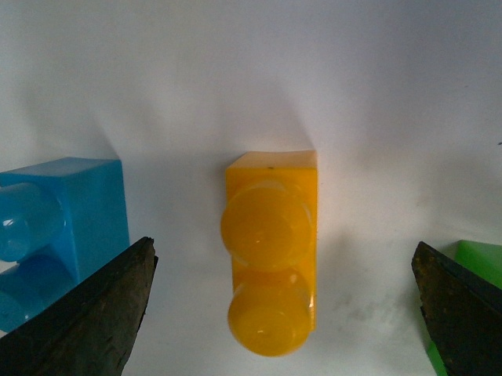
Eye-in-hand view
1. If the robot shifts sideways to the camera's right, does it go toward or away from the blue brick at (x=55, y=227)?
away from
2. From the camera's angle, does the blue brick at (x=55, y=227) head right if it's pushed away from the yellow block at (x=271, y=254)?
no
